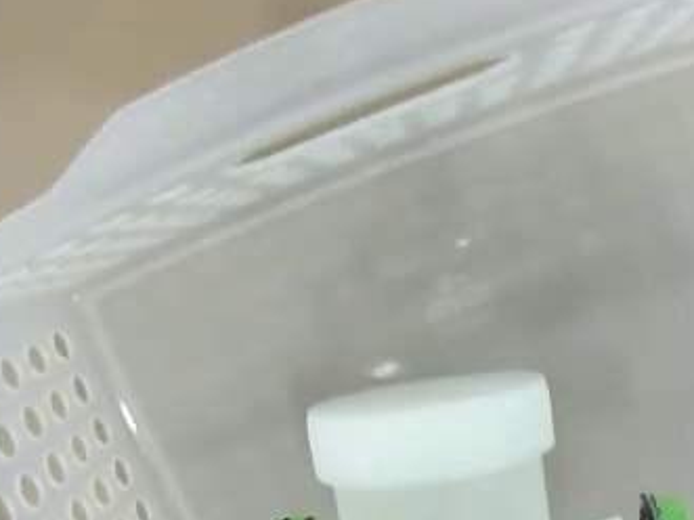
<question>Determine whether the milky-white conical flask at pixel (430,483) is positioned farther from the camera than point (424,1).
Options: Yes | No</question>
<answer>Yes</answer>
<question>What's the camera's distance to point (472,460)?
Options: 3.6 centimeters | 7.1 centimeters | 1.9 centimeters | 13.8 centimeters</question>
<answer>13.8 centimeters</answer>
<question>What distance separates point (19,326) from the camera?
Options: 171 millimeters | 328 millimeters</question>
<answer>171 millimeters</answer>
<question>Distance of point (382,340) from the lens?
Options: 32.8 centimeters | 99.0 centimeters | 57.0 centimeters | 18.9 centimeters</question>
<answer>18.9 centimeters</answer>
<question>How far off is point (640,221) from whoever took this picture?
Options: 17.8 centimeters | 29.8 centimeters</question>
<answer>17.8 centimeters</answer>
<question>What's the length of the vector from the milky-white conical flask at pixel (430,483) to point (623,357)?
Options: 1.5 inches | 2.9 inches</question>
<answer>2.9 inches</answer>
